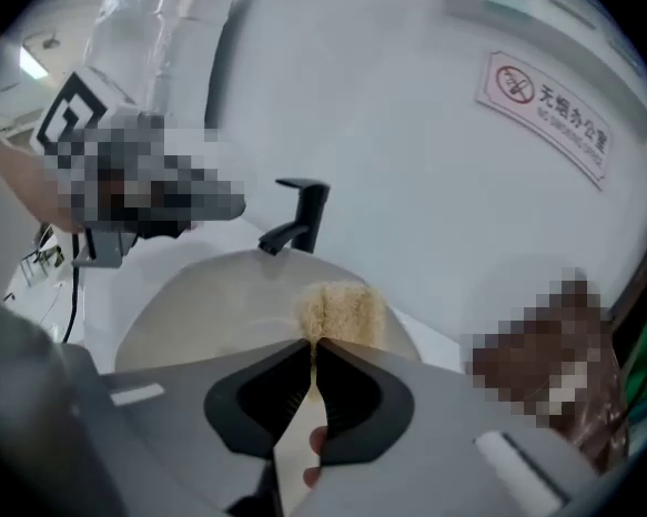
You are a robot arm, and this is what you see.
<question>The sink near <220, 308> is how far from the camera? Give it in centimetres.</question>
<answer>19.1 centimetres or so.</answer>
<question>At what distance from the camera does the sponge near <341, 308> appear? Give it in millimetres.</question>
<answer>The camera is 117 millimetres from the sponge near <341, 308>.</answer>
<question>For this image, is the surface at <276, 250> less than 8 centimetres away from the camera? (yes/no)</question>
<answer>No</answer>
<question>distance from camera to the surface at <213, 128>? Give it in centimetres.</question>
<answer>Around 41.3 centimetres.</answer>
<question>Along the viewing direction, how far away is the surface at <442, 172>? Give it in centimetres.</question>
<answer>It's 20.4 centimetres away.</answer>
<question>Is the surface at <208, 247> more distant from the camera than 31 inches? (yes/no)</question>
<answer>No</answer>
